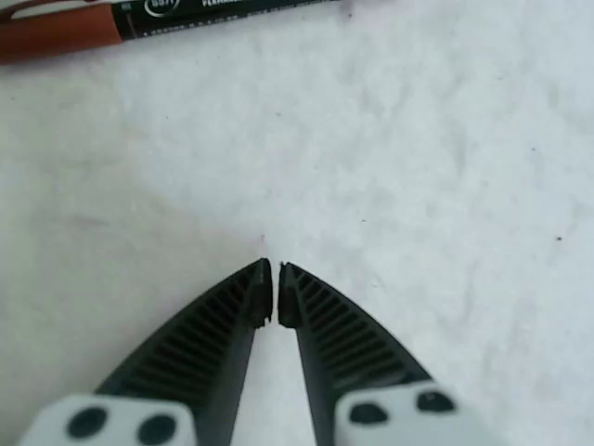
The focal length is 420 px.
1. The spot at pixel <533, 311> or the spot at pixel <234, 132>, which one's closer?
the spot at pixel <234, 132>
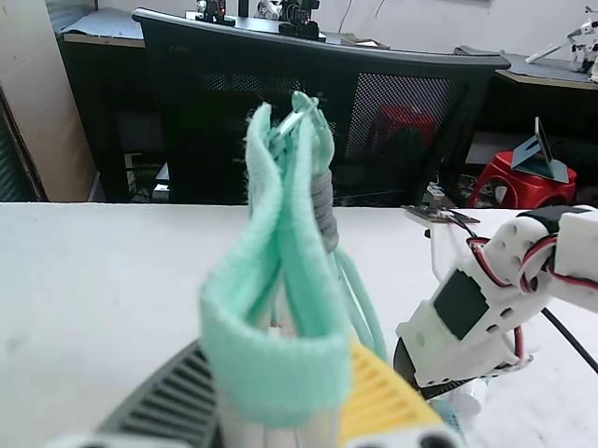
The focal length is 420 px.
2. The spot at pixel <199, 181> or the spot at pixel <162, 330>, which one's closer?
the spot at pixel <162, 330>
